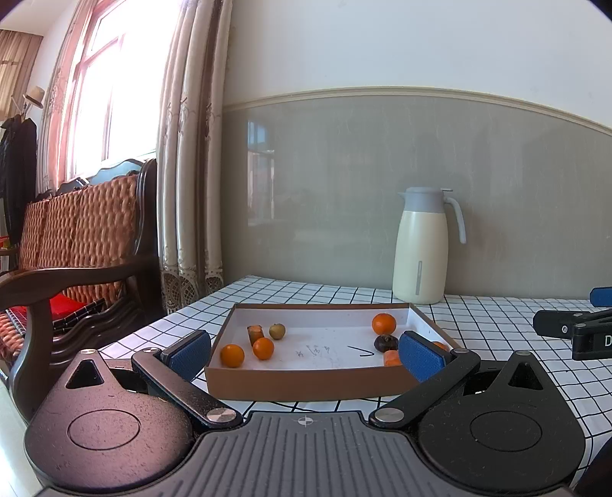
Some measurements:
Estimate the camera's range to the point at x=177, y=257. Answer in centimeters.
About 78.5 centimeters

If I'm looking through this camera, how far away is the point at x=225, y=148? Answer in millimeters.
About 852 millimeters

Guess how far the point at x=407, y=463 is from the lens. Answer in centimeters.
About 4.4 centimeters

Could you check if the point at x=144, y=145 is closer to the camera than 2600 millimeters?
Yep

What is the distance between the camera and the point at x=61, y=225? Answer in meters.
About 1.018 meters

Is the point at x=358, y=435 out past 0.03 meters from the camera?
Yep

